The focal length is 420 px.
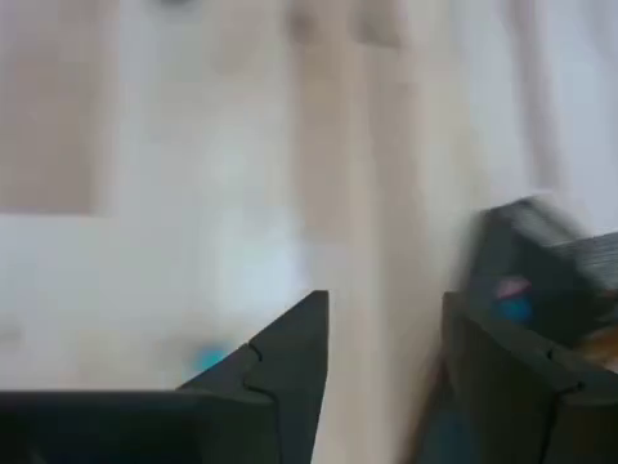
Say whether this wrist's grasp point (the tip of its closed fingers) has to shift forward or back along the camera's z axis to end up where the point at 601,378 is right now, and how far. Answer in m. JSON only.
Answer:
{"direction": "back", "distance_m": 0.048}

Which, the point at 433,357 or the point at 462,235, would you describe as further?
the point at 462,235

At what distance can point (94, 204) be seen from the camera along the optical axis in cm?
19.2

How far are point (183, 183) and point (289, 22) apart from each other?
0.378 feet

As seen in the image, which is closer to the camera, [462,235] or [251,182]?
[251,182]

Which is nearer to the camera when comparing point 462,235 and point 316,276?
point 316,276

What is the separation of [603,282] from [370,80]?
0.18 metres

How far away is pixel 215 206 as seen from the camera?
8.22 inches

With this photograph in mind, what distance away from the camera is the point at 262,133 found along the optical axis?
0.22m

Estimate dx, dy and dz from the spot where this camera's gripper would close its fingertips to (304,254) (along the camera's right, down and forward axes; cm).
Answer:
(-2.3, -0.8, 11.1)

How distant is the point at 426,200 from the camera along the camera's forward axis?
0.25 metres

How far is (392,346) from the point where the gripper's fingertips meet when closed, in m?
0.13

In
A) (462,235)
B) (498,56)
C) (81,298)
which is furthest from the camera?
(498,56)

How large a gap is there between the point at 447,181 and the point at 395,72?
0.250 feet

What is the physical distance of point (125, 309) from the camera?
0.614 feet

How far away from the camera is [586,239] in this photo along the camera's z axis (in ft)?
0.96

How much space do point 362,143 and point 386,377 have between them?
13.1 centimetres

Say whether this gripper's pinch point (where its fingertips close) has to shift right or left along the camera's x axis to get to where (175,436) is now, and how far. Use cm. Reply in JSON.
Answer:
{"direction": "left", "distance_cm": 3.2}

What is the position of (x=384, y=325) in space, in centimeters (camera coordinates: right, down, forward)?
(4.1, 5.1, 22.5)

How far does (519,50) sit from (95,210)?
30.7 cm

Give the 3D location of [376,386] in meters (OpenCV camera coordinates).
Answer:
(0.036, 0.081, 0.217)

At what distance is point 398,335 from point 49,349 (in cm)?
16.1

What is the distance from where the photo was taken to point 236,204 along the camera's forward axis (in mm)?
212

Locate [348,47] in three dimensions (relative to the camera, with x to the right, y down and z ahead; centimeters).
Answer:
(2.4, -11.2, 25.4)

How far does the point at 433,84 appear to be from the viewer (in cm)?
27.1

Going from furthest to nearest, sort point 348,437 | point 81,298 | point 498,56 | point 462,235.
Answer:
point 498,56 > point 462,235 > point 348,437 > point 81,298

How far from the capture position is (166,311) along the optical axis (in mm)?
192
